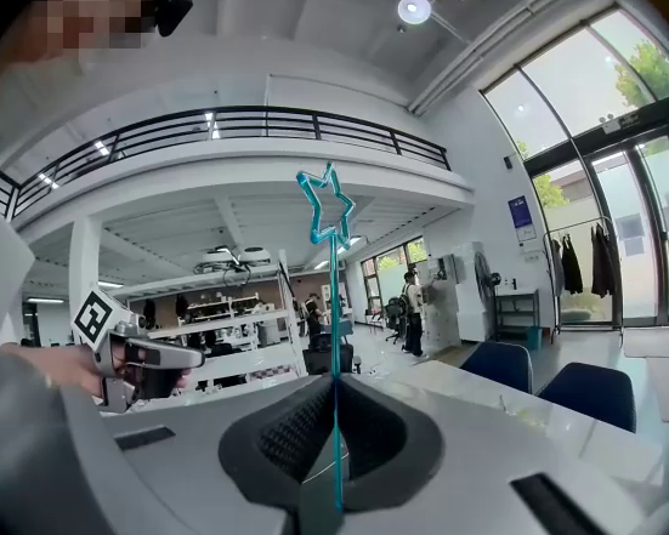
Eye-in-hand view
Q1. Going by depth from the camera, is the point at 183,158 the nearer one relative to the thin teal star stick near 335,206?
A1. Yes.

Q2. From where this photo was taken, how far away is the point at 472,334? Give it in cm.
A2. Its depth is about 298.0 cm.

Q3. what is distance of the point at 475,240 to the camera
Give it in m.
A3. The camera is 3.385 m from the point at 475,240.

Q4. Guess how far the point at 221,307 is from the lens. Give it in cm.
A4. The point at 221,307 sits about 570.4 cm away.

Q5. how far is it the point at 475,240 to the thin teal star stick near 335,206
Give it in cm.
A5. roughly 303.9 cm

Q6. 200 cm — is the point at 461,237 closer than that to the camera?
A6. No.

